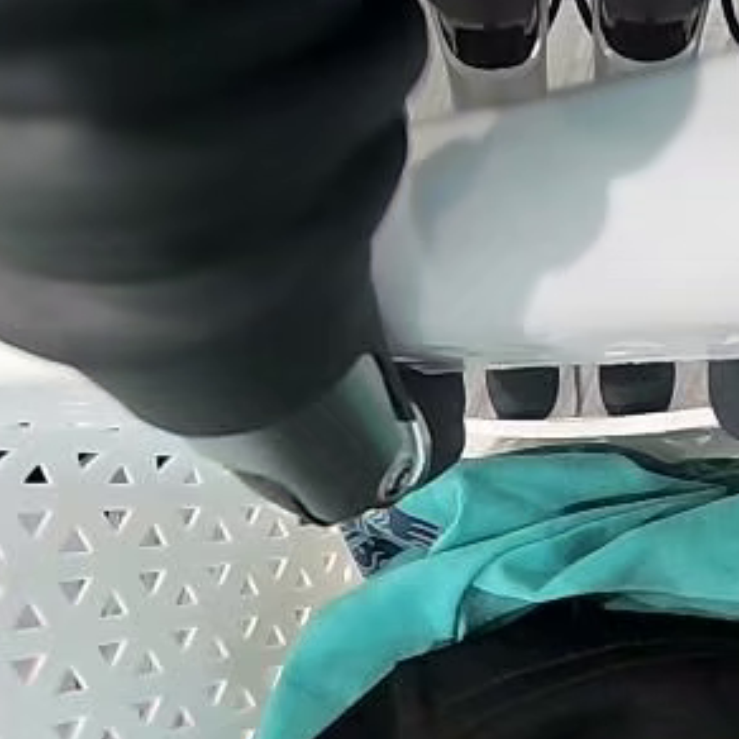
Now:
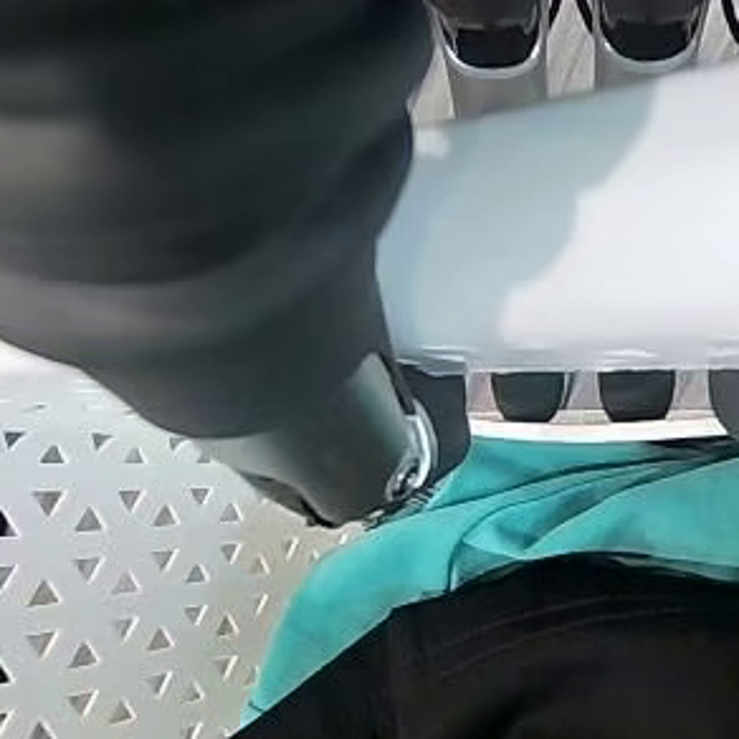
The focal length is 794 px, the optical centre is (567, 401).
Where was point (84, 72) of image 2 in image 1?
on the gripper
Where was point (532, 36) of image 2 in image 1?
on the gripper
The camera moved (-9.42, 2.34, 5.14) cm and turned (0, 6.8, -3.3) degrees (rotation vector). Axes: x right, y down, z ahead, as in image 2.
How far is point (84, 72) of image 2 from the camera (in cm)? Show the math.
Match in image 1: it moves with the camera, so can't triangulate
Depth by eye ~ 4.6 cm
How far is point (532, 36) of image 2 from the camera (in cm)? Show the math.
Match in image 1: it moves with the camera, so can't triangulate
Depth by eye ~ 9.2 cm
